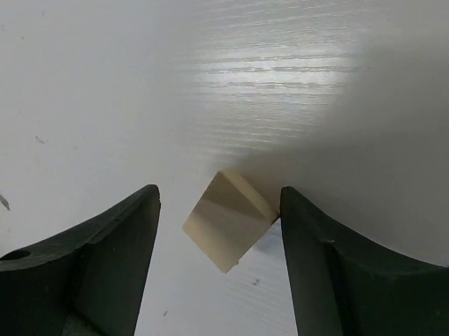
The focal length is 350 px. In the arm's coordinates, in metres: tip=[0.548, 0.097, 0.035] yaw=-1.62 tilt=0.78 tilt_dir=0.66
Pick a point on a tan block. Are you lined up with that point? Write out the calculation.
Tan block: at (231, 215)
Going straight down, the gripper lands at: (220, 192)
Gap right in the picture: about 0.006 m
Gap up in the picture: about -0.010 m
Picture right, in the arm's axes = (cos(yaw), sin(yaw)) = (cos(-1.62), sin(-1.62)) = (-0.049, -0.999)
Picture up, in the arm's axes = (-sin(yaw), cos(yaw)) = (0.999, -0.049)
Move = gap right * picture right + gap up * picture up = 0.006 * (-0.049, -0.999) + (-0.010) * (0.999, -0.049) = (-0.010, -0.006) m
Goal = tip + move = (0.548, 0.097) + (-0.010, -0.006) = (0.538, 0.091) m
Distance to move = sqrt((-0.010)^2 + (-0.006)^2) = 0.012 m
Lined up (within 0.02 m)? 0.012 < 0.02, so yes
